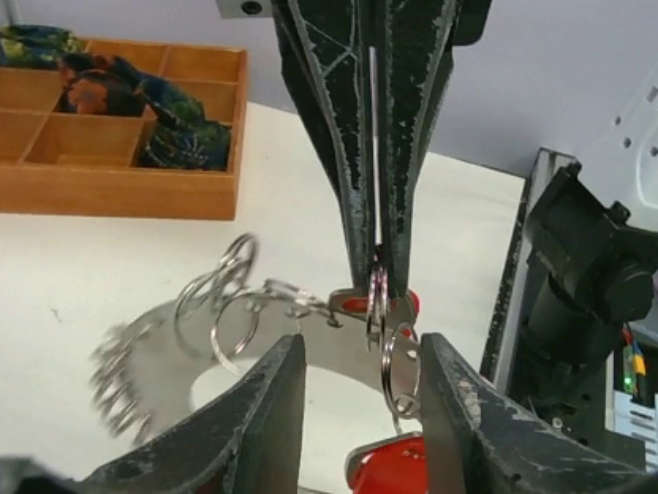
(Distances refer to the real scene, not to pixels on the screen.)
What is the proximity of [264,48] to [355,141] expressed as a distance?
661 millimetres

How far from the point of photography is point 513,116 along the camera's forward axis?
707 millimetres

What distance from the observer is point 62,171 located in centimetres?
52.4

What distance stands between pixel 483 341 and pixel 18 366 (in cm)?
33.7

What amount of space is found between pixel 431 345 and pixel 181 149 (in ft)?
1.494

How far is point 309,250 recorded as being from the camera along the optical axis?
0.546 metres

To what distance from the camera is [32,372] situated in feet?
1.400

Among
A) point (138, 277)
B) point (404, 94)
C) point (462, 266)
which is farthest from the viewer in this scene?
point (462, 266)

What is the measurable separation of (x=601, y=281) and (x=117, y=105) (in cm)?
45.3

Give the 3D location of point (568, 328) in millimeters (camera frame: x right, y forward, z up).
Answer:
(170, 426, -58)

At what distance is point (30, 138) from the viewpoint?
59.0 centimetres

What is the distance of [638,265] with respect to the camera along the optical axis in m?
0.367

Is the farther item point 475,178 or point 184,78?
point 184,78

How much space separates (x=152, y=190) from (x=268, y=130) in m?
0.191

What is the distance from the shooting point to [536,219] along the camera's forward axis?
1.349 ft

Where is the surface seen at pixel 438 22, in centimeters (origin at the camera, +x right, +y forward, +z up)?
(2.3, 12.8, 4.7)

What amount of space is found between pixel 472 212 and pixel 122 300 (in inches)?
13.23

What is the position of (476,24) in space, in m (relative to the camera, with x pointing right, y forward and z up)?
(0.042, 0.174, 0.063)

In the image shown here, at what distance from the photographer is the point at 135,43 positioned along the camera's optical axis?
0.715m

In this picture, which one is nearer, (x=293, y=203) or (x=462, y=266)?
(x=462, y=266)

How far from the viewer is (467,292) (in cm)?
52.4

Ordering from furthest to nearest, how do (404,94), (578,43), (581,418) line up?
1. (578,43)
2. (581,418)
3. (404,94)

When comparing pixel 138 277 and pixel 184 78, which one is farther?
pixel 184 78
